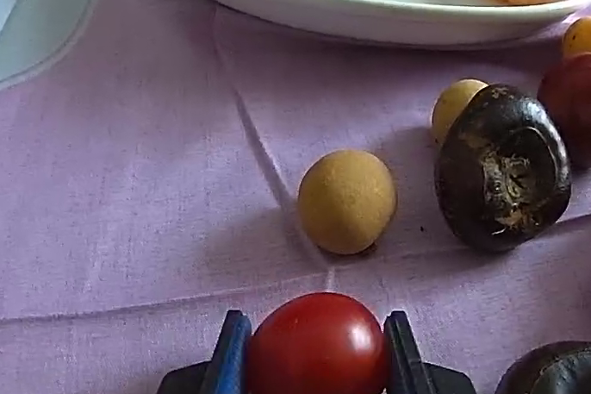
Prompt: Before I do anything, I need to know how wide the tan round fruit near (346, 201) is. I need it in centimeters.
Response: 2.6 cm

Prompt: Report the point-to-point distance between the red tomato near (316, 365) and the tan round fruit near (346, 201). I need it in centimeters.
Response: 5.0 cm

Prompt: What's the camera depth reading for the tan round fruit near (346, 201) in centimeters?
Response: 13.9 cm

